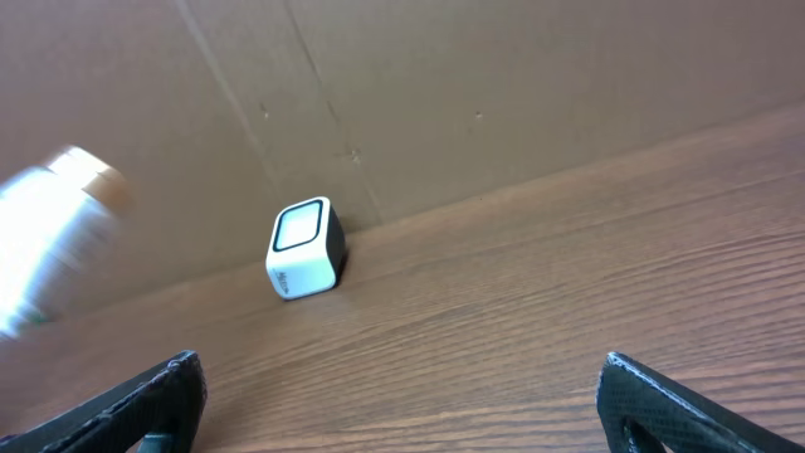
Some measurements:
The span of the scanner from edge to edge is 112 mm.
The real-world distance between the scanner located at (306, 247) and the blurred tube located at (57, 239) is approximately 281 mm.
